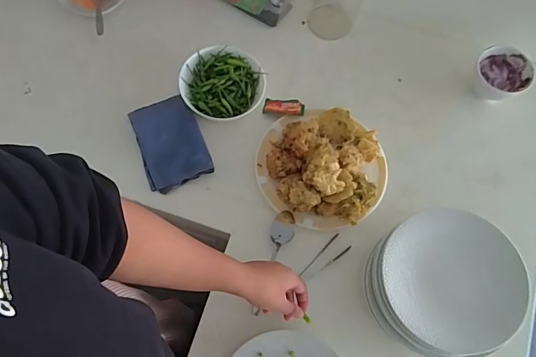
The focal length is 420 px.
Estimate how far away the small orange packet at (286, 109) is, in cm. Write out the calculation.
Opposite edges: (262, 107), (305, 109)
Physical span ~ 7.7 cm
Span in pixels = sqrt((305 - 262)**2 + (109 - 107)**2) = 43 px
Distance = focal length * physical span / span in pixels = 420 * 7.7 / 43 = 75.2 cm
